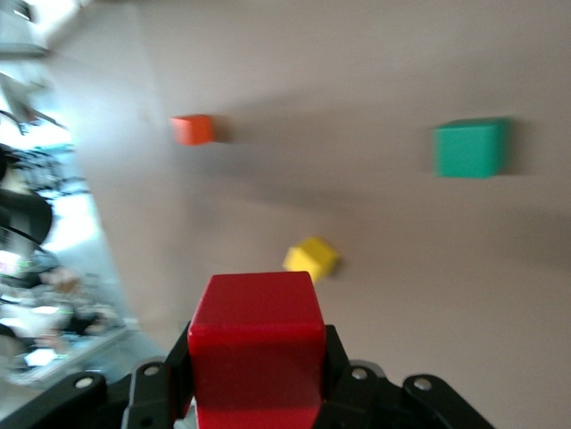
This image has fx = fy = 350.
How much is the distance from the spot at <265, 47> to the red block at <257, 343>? About 0.47 metres.
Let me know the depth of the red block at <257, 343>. About 0.13 metres.
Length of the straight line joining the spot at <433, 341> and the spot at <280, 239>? About 0.29 metres.
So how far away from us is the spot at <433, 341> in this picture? About 0.47 metres.
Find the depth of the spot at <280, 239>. About 0.62 metres.
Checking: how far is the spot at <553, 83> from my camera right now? About 0.30 metres.
